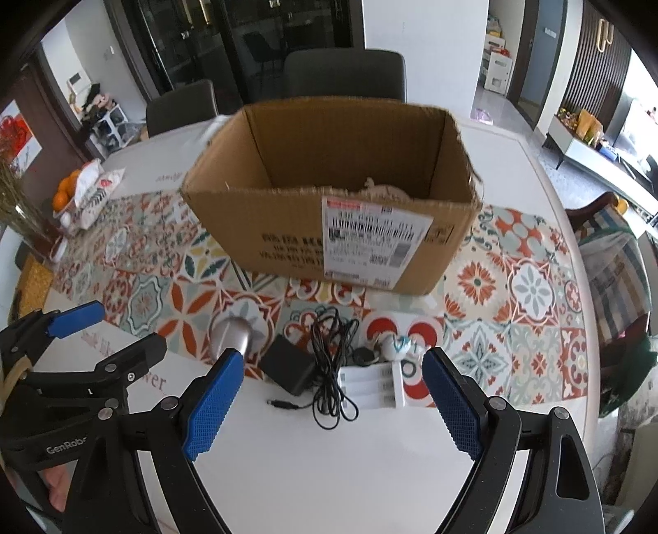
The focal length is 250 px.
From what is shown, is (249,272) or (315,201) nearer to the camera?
(315,201)

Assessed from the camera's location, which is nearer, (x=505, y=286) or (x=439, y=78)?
(x=505, y=286)

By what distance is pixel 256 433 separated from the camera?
22.2 cm

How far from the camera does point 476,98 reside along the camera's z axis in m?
1.938

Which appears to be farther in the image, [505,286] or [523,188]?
[523,188]

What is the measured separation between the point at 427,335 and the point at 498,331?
0.296 ft

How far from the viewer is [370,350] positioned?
0.800 feet

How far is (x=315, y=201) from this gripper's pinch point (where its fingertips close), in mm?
96

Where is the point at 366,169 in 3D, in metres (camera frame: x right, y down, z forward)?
(0.041, -0.140, 0.291)

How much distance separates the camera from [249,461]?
0.684ft

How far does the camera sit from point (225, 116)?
0.533 metres

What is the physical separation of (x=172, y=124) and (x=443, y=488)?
1076mm

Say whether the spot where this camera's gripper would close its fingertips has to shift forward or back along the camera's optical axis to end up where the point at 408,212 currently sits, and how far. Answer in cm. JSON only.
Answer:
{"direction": "forward", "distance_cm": 2.1}

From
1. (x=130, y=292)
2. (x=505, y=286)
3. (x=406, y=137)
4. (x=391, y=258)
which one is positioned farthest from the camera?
(x=130, y=292)

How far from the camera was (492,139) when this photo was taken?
405 mm

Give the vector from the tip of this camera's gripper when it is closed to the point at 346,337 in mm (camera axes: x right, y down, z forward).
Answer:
(12, 15, 104)

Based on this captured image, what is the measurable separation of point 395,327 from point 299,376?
111mm

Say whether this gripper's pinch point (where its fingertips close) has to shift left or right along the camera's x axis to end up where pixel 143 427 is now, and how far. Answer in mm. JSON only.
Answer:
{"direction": "left", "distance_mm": 65}

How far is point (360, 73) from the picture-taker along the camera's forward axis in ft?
1.727

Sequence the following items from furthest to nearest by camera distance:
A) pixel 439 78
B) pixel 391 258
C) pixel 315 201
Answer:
pixel 439 78 → pixel 391 258 → pixel 315 201

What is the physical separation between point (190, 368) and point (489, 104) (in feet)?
10.697

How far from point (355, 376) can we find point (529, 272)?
0.885 feet

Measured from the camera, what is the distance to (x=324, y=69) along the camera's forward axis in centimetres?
53.5

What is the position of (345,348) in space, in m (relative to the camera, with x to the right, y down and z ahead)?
(0.012, 0.061, 0.231)

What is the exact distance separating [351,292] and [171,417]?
235 millimetres

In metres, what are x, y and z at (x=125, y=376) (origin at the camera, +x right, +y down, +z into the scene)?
(-0.103, 0.046, 0.088)

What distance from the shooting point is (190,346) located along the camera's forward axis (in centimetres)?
27.0
